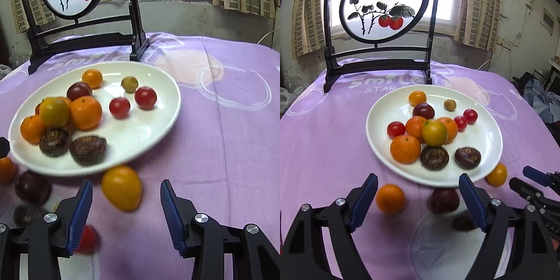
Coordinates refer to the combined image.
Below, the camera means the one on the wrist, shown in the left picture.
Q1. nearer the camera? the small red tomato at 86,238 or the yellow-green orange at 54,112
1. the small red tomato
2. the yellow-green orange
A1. 1. the small red tomato

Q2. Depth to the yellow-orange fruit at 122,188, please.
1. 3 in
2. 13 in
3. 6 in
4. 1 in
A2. 3. 6 in

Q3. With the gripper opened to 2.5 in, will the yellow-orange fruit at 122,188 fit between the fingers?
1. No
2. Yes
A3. 2. Yes

